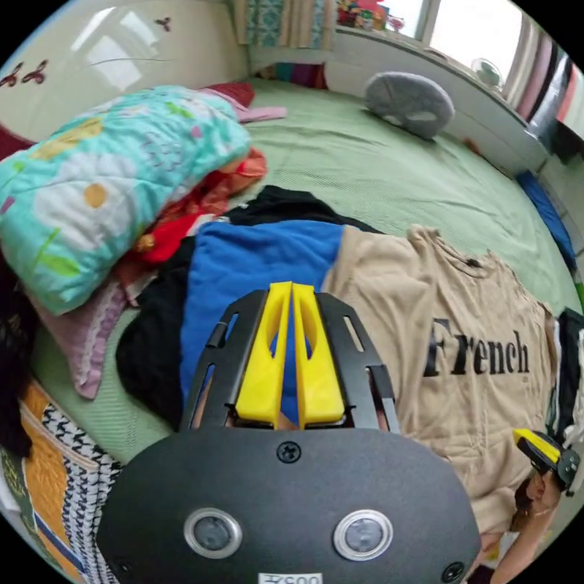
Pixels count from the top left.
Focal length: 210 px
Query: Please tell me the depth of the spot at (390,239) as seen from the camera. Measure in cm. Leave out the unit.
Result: 28.0
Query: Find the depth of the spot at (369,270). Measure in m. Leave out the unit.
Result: 0.233
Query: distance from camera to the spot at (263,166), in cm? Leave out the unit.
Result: 43.1
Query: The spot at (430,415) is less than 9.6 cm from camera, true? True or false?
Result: false
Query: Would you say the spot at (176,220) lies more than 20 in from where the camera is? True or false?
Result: false
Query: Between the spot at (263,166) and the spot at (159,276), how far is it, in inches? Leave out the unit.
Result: 13.8
